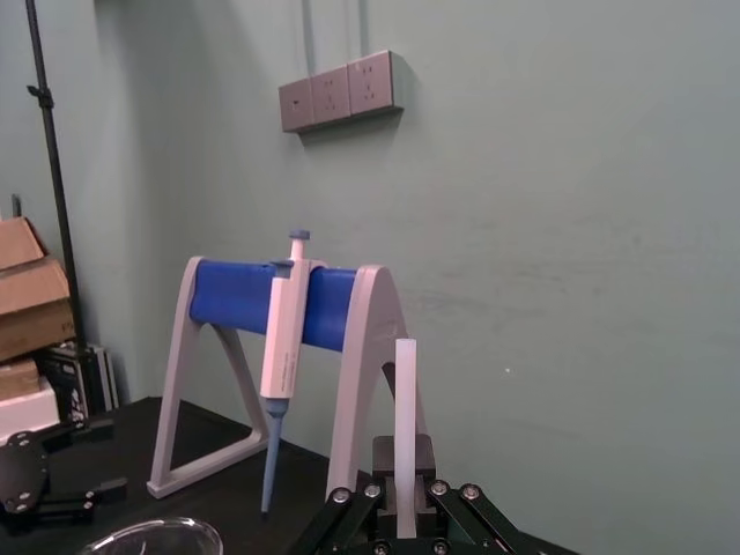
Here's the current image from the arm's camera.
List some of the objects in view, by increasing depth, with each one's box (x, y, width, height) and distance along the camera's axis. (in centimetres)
- white pipette: [260, 230, 63, 288], 38.6 cm
- wall power outlet: [348, 51, 57, 65], 73.5 cm
- wall power outlet: [311, 66, 39, 58], 79.7 cm
- cardboard box: [0, 358, 39, 43], 146.1 cm
- white box: [0, 378, 59, 67], 149.1 cm
- cardboard box: [0, 217, 74, 144], 153.6 cm

